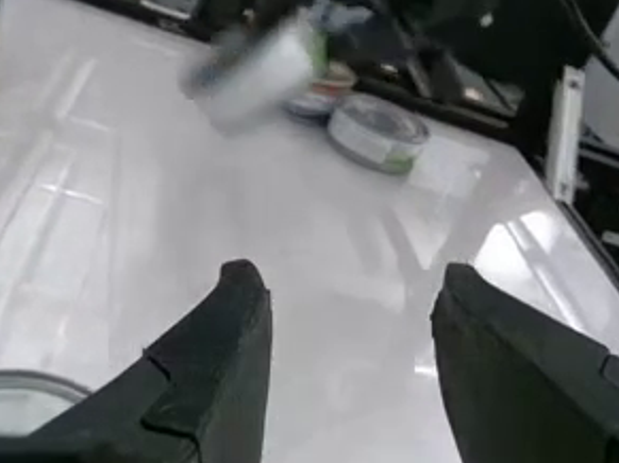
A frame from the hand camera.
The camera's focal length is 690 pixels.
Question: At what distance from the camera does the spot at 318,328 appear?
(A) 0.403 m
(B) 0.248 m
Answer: A

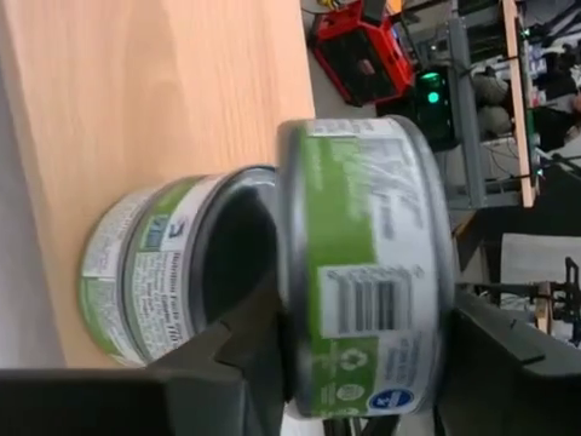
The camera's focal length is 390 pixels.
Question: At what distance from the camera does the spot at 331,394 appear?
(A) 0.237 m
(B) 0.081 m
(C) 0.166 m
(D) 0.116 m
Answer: B

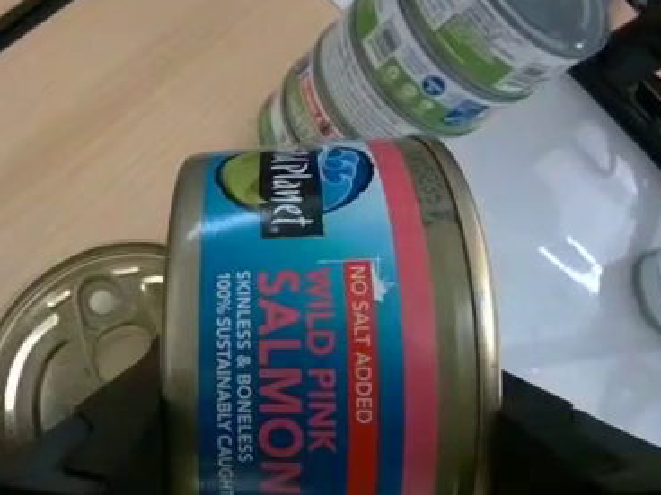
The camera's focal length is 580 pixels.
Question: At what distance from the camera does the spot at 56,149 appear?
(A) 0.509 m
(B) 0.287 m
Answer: B

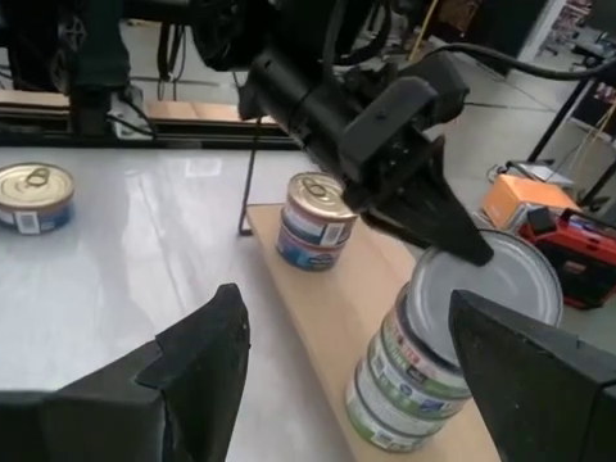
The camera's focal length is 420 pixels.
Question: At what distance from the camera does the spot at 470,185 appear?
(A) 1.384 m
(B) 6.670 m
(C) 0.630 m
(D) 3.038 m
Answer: D

